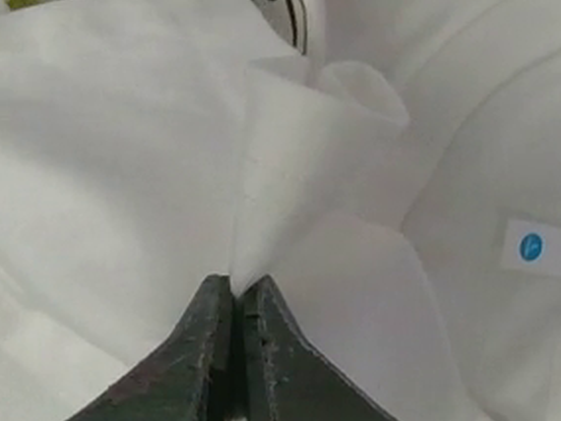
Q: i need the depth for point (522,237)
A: roughly 0.246 m
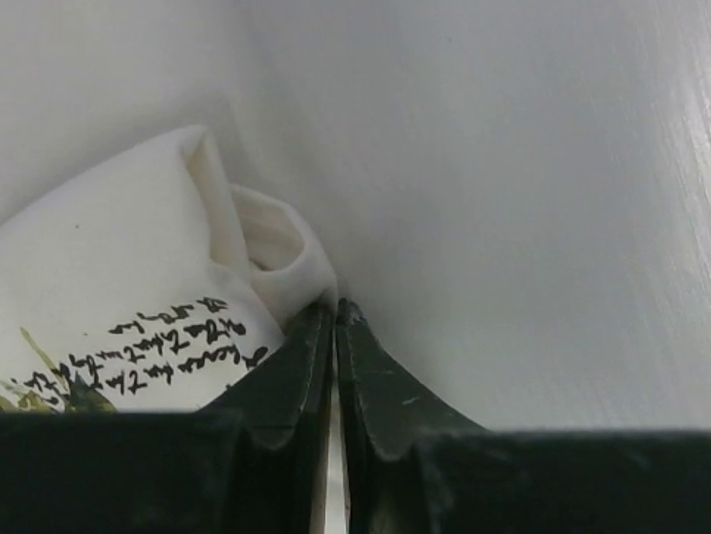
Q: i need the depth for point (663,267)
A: roughly 0.111 m
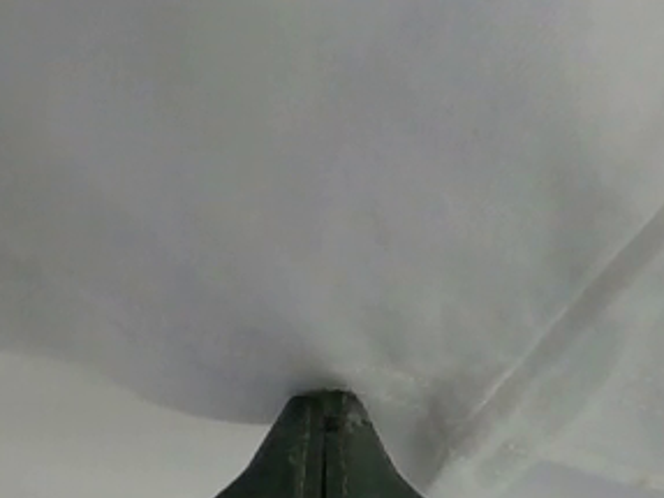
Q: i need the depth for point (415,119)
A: roughly 0.114 m
